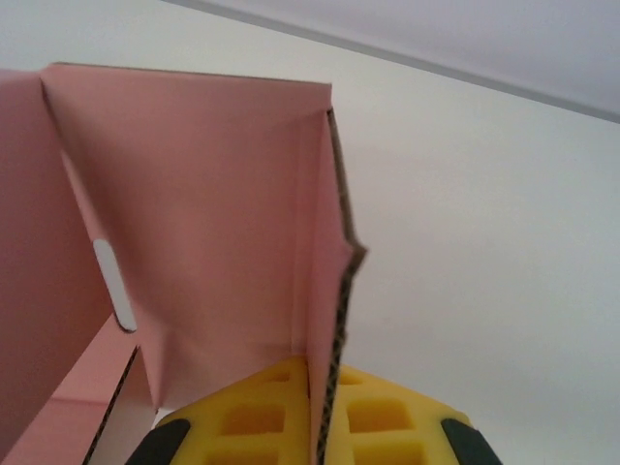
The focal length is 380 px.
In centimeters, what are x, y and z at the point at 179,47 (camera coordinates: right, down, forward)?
(-14.6, -20.4, 41.5)

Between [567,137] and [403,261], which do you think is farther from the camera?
[567,137]

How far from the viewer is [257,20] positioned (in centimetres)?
47.6

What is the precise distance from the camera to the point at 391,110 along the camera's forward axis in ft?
1.444

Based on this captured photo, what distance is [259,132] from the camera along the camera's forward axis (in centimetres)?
10.5

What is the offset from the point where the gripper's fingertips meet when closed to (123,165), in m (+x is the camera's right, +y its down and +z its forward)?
(-0.059, -0.056, 0.022)

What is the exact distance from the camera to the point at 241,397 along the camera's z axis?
7.2 cm

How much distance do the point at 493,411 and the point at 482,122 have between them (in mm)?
332

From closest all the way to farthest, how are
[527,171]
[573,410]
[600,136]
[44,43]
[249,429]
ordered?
[249,429]
[573,410]
[44,43]
[527,171]
[600,136]

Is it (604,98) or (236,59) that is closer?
(236,59)

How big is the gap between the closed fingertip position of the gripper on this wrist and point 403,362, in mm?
234

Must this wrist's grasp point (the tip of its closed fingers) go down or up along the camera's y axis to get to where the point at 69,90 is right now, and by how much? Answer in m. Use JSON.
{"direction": "up", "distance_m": 0.075}

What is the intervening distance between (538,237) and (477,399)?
19.2 cm

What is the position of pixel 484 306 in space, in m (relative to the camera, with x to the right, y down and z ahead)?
(0.158, 0.068, 0.345)

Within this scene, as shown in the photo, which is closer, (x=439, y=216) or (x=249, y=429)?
(x=249, y=429)

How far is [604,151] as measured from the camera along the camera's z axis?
49.2cm

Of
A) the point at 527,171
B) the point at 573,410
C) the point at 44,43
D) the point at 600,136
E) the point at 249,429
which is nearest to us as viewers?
the point at 249,429

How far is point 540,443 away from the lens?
0.298 metres

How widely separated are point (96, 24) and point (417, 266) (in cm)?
42.1

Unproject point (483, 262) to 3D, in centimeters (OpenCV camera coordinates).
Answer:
(16.8, 2.9, 36.8)

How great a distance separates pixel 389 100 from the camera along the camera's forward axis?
1.468ft

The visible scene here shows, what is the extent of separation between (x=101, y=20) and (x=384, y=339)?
17.36 inches

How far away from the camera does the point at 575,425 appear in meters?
0.311

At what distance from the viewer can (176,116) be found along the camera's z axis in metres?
0.105

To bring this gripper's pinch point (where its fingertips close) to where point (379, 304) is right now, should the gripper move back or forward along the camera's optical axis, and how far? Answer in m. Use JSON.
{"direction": "forward", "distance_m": 0.230}

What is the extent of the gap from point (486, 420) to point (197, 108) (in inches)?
12.47

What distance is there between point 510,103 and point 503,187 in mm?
150
